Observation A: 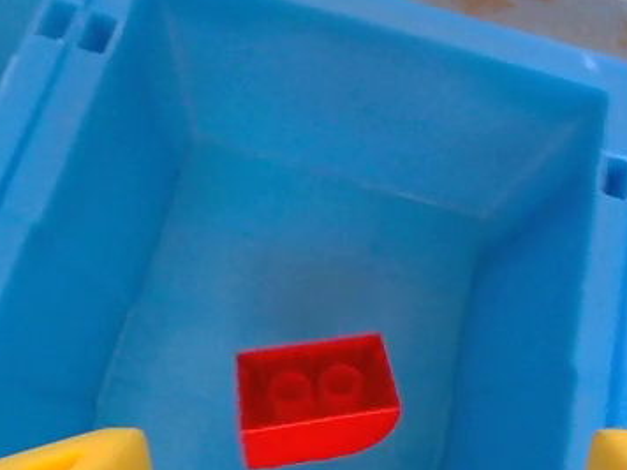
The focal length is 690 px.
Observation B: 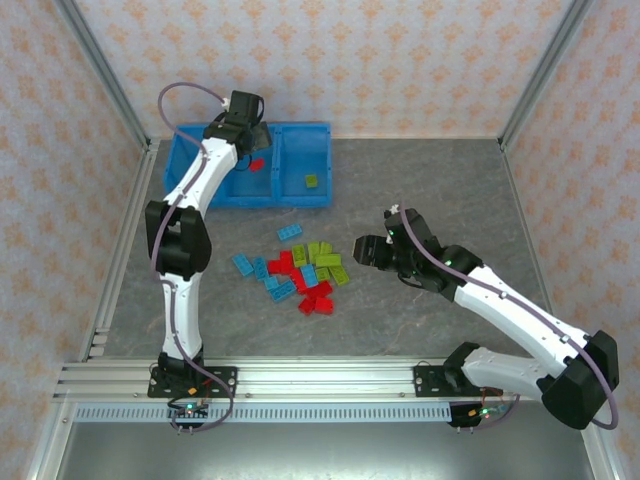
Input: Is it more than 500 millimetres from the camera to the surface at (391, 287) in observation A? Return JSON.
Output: {"value": false}
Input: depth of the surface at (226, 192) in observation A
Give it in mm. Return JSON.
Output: {"value_mm": 283}
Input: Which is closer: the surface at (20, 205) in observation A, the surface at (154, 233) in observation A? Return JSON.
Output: {"value": "surface at (20, 205) in observation A"}
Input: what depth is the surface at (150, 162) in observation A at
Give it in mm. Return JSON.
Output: {"value_mm": 240}
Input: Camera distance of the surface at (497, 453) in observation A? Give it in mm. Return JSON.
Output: {"value_mm": 201}
